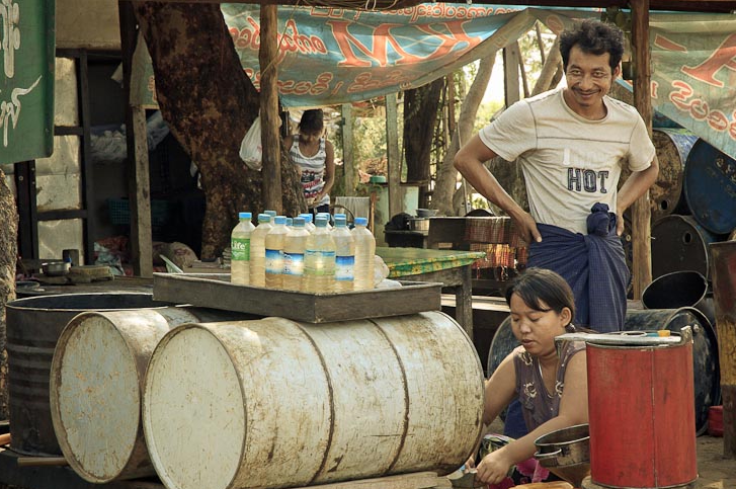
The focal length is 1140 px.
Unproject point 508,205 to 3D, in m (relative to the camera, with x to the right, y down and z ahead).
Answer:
(0.66, -0.18, 5.35)

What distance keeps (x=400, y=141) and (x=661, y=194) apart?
46.6 ft

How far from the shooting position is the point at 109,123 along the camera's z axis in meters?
12.3

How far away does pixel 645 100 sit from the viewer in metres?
7.86

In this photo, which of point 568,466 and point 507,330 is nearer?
point 568,466

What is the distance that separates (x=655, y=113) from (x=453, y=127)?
584 cm

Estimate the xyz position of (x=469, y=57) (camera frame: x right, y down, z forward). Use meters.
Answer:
(0.86, -1.60, 9.77)

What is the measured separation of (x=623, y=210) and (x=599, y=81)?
0.80 m

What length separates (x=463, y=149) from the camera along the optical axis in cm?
545

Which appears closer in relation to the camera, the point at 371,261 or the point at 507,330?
the point at 371,261

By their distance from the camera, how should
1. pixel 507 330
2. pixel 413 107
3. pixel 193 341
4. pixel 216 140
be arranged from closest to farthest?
1. pixel 193 341
2. pixel 507 330
3. pixel 216 140
4. pixel 413 107

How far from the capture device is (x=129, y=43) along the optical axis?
9.91 m

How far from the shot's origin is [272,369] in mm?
3699

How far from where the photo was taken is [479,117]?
28439 mm

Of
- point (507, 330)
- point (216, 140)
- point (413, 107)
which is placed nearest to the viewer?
point (507, 330)

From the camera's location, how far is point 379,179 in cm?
1651

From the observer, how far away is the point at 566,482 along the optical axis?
3.95 m

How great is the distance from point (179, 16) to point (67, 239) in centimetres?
300

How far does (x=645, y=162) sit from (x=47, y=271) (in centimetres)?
386

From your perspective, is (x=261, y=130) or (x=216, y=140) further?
(x=216, y=140)

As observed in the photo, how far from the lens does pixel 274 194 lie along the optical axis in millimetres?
7301

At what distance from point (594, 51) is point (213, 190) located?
14.7 ft

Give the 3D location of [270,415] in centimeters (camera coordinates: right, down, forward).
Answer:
(-31, 55, 364)
